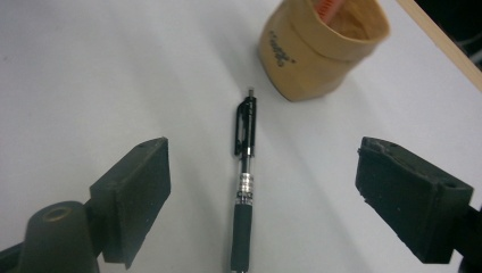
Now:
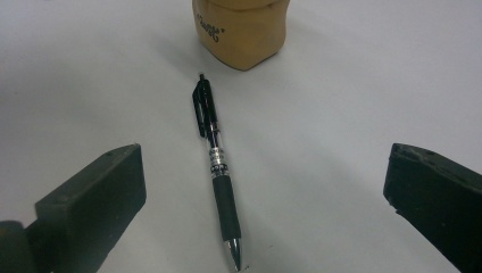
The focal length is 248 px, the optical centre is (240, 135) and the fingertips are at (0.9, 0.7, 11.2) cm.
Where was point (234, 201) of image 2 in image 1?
[250, 231]
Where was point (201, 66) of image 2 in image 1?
[252, 80]
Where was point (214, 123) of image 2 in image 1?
[251, 147]
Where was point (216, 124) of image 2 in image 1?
[253, 148]
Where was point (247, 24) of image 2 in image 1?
[318, 67]
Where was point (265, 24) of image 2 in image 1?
[332, 74]
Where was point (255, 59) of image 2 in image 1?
[304, 95]
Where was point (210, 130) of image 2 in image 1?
[246, 153]
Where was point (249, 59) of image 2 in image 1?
[300, 94]
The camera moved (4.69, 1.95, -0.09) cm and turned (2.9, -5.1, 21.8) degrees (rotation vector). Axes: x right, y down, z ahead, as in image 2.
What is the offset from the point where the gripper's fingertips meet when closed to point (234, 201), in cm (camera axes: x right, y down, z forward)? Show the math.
Match in image 1: (250, 231)
Lens distortion: small
Without the rotation = (250, 231) rotated by (-2.9, 5.1, -21.8) degrees = (311, 232)
Parallax in x = 311 - 234 = 77 px
Pixels from centre = 311 - 240 = 71 px
Depth = (focal length · move right - pixels from centre · move ahead) / parallax = (248 · 4.69 - 71 · (-0.09)) / 77 = (1163.12 - (-6.39)) / 77 = 1169.51 / 77 = 15.2 cm
Right of the camera = (x - centre x) · depth / focal length = (234 - 240) · 15.2 / 248 = -0.4 cm
Down from the camera = (y - centre y) · depth / focal length = (201 - 135) · 15.2 / 248 = 4.0 cm
From the fingertips = (right, down, depth) - fingertips = (-0.4, 4.0, 15.2) - (0.9, 0.7, 11.2) = (-1.3, 3.3, 4.0) cm
Between the fingers? no
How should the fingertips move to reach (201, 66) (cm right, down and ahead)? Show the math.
Match in image 1: (252, 80)
Lens distortion: small
Without the rotation = (252, 80) rotated by (-2.9, 5.1, -21.8) degrees = (255, 88)
Parallax in x = 255 - 201 = 54 px
Pixels from centre = 255 - 240 = 15 px
Depth = (focal length · move right - pixels from centre · move ahead) / parallax = (248 · 4.69 - 15 · (-0.09)) / 54 = (1163.12 - (-1.35)) / 54 = 1164.47 / 54 = 21.6 cm
Right of the camera = (x - centre x) · depth / focal length = (201 - 240) · 21.6 / 248 = -3.4 cm
Down from the camera = (y - centre y) · depth / focal length = (66 - 135) · 21.6 / 248 = -6.0 cm
From the fingertips = (right, down, depth) - fingertips = (-3.4, -6.0, 21.6) - (0.9, 0.7, 11.2) = (-4.3, -6.7, 10.4) cm
Between the fingers? no
